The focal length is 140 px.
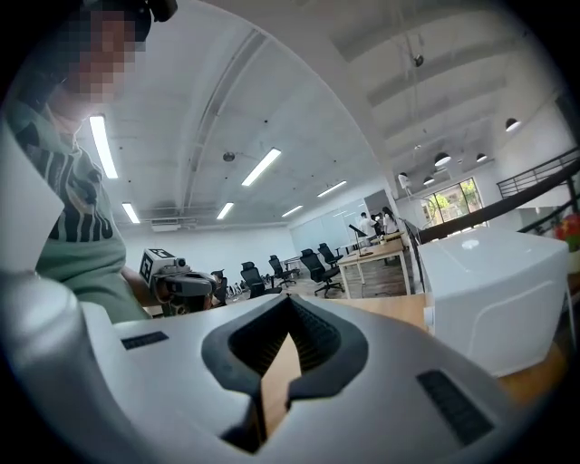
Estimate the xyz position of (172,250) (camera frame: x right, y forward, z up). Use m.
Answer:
(-4.411, 4.101, -0.777)

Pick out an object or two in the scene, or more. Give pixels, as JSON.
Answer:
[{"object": "white box", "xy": [495, 289]}]

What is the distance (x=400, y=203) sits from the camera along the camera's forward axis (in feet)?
19.331

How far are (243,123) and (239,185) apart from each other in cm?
226.8

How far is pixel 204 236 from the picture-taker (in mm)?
4986

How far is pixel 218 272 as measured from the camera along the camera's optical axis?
7.112ft

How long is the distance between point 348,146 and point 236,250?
5.701 m

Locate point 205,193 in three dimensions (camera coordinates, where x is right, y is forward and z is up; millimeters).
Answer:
(-2818, 3953, 1180)

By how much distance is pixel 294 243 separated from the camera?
671.5 cm

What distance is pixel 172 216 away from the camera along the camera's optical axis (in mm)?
3740

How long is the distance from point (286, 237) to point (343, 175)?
13.277ft

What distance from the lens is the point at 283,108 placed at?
2.080m

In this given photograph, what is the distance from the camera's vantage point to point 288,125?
2531mm

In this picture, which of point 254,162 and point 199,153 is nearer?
point 199,153

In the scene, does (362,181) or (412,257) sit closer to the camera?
(412,257)

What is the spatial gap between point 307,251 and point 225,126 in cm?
322.6

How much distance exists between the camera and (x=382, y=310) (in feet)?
1.703

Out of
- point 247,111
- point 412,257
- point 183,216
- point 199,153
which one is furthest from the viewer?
point 183,216
